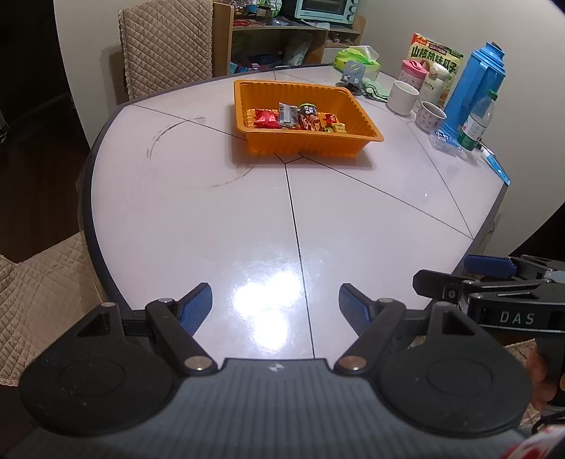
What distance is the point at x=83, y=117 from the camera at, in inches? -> That's 43.4 inches.
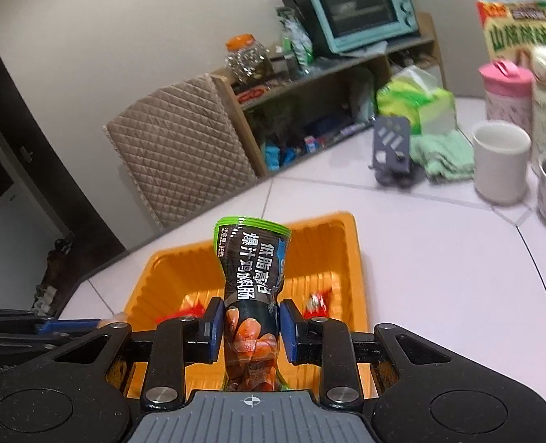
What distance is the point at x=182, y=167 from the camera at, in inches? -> That's 43.4 inches.
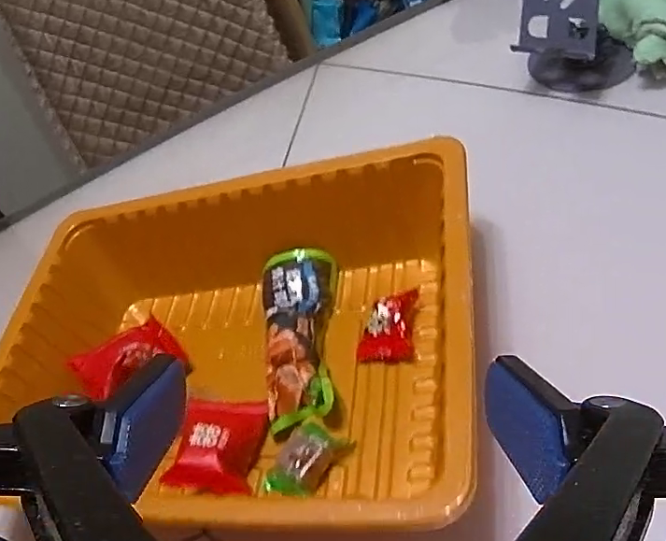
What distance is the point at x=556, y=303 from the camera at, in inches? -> That's 14.2 inches.
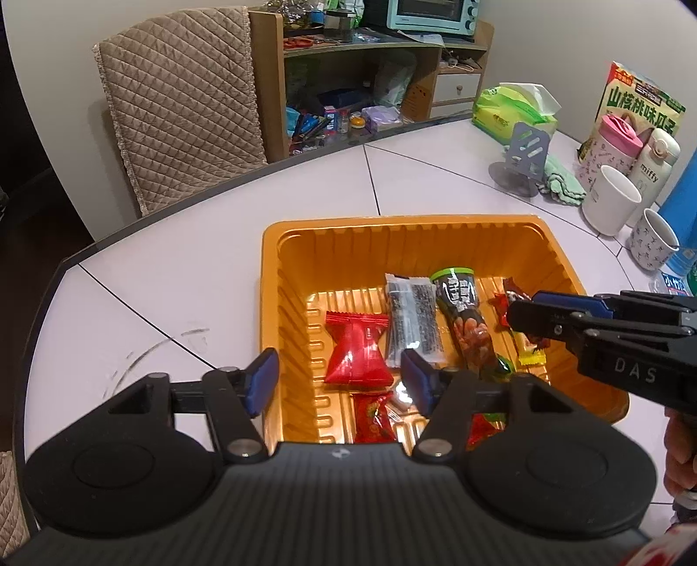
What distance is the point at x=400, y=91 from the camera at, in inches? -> That's 42.5 inches.
